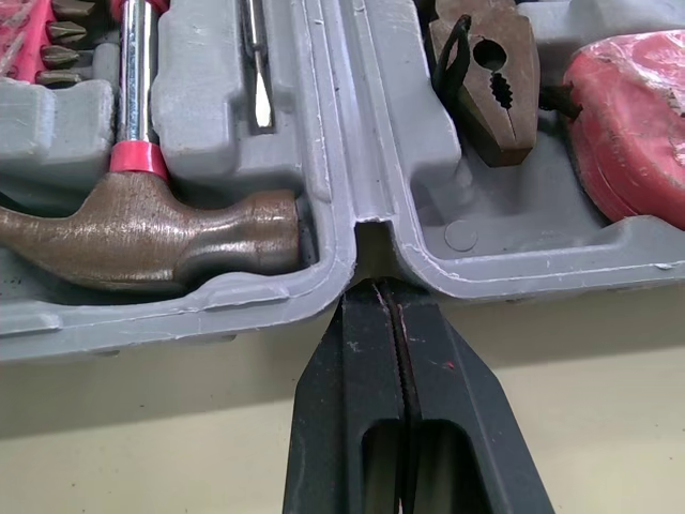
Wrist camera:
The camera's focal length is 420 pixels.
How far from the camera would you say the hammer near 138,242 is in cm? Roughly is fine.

8

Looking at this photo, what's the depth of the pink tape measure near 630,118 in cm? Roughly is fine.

10

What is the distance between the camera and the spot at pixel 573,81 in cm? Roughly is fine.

11

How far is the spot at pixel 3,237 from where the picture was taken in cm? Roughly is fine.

8

